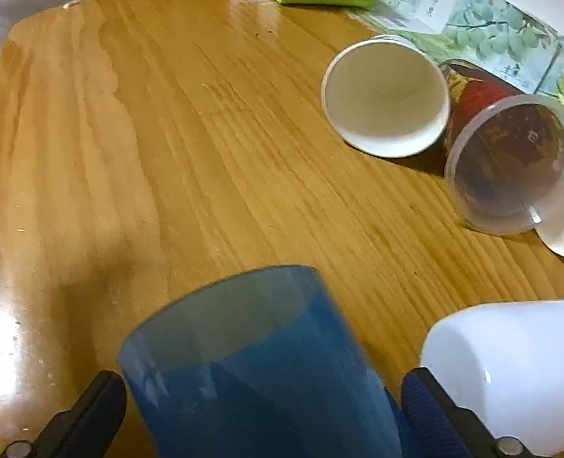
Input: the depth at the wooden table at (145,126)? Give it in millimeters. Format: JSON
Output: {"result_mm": 210}
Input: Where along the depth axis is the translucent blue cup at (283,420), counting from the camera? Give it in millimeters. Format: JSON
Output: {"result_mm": 79}
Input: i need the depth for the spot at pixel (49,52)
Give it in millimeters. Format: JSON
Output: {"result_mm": 282}
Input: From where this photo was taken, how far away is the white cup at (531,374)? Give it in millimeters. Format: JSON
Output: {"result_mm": 89}
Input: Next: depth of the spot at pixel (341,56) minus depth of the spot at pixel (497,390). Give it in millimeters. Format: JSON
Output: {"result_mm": 93}
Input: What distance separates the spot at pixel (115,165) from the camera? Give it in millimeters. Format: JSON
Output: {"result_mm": 187}
